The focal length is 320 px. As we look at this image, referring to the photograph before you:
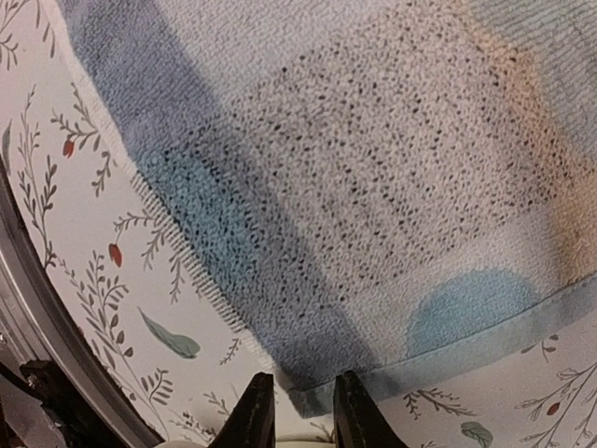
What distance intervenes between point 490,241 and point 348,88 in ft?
0.172

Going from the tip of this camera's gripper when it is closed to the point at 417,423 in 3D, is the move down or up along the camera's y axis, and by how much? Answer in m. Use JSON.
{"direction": "down", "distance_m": 0.023}

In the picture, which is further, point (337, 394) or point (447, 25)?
point (337, 394)

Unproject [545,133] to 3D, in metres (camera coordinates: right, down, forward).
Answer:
(0.061, -0.022, 0.060)

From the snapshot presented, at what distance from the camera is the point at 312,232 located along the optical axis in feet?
0.270

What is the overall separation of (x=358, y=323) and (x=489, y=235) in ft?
0.144

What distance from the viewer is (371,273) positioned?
0.082 m

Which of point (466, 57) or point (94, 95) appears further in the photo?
point (94, 95)

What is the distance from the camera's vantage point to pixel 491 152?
6.6cm

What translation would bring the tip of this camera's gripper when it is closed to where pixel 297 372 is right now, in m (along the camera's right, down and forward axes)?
(-0.002, -0.002, 0.006)

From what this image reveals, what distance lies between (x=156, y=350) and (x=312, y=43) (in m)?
0.122

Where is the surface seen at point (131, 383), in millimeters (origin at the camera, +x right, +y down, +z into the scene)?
(-83, 80, 128)

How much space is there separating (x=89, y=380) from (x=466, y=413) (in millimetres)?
208

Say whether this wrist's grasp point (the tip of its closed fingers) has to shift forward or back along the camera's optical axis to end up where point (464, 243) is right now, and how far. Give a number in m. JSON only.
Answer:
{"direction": "back", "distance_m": 0.020}

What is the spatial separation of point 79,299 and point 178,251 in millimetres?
71

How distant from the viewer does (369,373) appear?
93 millimetres

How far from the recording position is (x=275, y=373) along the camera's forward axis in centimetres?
10.2

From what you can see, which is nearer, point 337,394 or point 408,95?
point 408,95

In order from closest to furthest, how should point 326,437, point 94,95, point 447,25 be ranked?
point 447,25
point 94,95
point 326,437

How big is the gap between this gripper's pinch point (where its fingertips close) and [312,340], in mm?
16

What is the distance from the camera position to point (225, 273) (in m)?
0.093

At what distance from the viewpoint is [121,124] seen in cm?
8.5

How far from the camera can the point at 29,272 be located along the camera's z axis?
0.443ft

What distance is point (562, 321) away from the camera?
7.3 cm

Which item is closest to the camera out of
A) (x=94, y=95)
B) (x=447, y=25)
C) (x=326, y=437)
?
(x=447, y=25)

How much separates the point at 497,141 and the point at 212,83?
7.3cm

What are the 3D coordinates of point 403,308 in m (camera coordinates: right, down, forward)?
(0.029, 0.024, 0.083)
